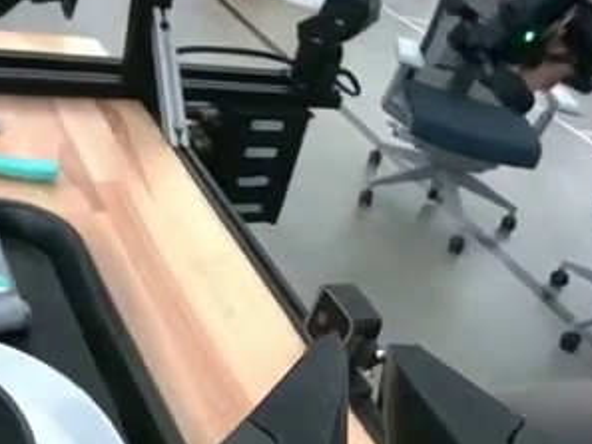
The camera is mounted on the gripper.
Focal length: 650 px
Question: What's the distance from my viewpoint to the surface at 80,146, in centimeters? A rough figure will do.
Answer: Roughly 64 cm

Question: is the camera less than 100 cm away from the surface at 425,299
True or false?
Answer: False

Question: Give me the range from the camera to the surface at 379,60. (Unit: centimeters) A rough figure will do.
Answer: Roughly 389 cm

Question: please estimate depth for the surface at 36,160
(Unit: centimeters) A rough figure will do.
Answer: Roughly 60 cm

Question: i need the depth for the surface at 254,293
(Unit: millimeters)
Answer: Roughly 520 mm

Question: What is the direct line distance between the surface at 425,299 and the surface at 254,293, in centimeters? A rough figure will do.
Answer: Roughly 184 cm

